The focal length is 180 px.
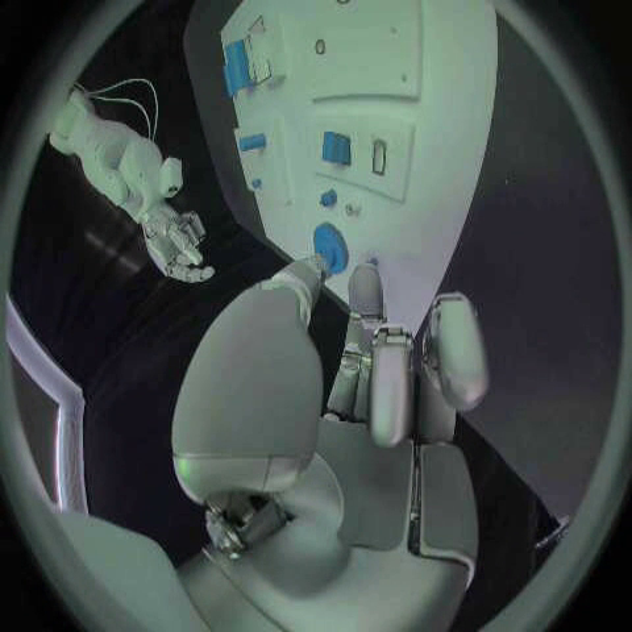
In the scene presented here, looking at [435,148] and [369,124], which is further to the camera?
[369,124]

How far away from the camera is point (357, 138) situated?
0.411 feet

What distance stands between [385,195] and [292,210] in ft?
0.578

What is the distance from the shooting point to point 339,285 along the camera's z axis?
0.297 metres

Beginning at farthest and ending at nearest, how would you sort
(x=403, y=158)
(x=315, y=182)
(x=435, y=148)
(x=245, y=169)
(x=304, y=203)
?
(x=245, y=169) > (x=304, y=203) > (x=315, y=182) > (x=403, y=158) > (x=435, y=148)

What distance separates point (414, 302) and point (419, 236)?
64 millimetres

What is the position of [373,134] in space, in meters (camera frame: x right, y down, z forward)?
(0.044, -0.117, 0.113)

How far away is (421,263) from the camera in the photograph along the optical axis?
15.2 cm

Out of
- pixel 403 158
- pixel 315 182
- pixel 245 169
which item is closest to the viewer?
pixel 403 158

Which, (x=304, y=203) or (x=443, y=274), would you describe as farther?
(x=304, y=203)

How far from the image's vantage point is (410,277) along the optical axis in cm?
17.2

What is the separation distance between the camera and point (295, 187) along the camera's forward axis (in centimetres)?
23.8

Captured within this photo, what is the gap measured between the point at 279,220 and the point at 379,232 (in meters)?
0.226

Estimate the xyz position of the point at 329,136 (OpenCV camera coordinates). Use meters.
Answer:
(0.009, -0.121, 0.122)

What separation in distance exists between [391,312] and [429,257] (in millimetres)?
89

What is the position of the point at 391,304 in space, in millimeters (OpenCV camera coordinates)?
(91, -12, 214)

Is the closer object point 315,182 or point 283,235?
point 315,182

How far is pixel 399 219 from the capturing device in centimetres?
14.7

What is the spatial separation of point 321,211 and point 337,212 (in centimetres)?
2.9

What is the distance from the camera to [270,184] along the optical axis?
0.885 feet

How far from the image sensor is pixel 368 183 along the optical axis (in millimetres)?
145

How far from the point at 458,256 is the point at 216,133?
581 millimetres

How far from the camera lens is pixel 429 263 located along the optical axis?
0.475 feet
